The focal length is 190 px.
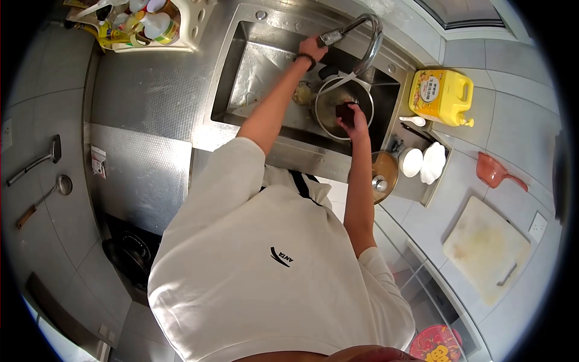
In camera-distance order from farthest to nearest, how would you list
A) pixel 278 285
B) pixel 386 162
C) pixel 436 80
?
1. pixel 386 162
2. pixel 436 80
3. pixel 278 285

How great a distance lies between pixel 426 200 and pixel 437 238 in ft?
0.72

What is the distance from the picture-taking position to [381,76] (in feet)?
2.01

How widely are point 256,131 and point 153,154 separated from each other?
469 millimetres

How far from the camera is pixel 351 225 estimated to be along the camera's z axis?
1.414ft

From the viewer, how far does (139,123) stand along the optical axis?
507mm

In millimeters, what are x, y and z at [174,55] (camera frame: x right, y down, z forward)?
(-353, -398, 433)

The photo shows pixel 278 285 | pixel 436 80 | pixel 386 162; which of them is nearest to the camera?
pixel 278 285

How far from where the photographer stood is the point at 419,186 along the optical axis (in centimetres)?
79.9

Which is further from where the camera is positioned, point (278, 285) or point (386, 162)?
point (386, 162)

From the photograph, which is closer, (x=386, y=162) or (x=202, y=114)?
(x=202, y=114)

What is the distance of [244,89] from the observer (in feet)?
2.25

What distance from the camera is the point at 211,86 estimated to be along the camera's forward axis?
506mm

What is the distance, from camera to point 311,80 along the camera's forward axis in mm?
727

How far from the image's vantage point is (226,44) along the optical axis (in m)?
0.46

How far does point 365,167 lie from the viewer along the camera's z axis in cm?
46.6

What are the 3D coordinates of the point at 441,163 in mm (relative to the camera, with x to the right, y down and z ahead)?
(774, -70, 659)

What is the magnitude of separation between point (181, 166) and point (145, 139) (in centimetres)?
18.2

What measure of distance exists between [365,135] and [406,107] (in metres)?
0.32

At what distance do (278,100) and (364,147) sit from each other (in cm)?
27.4

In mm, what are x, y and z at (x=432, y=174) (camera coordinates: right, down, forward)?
(725, -16, 686)

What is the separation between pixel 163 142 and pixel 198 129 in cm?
14.7
